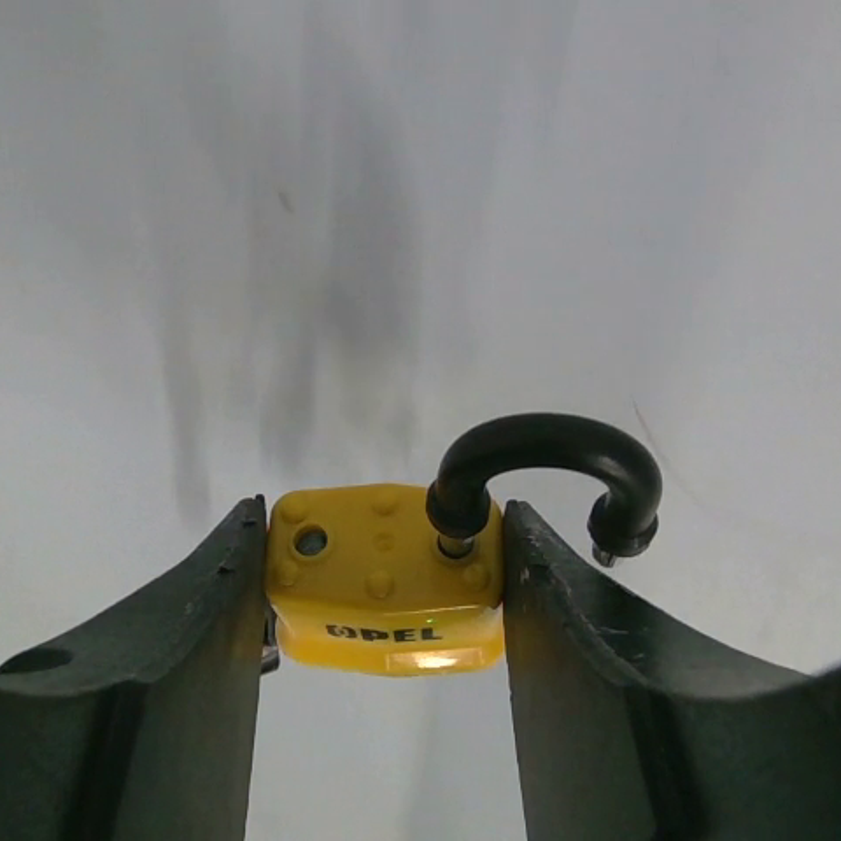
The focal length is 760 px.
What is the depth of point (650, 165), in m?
0.149
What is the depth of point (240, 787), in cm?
10.4
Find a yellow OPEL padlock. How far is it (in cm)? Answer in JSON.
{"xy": [384, 605], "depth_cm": 13.3}
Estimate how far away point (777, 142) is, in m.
0.141
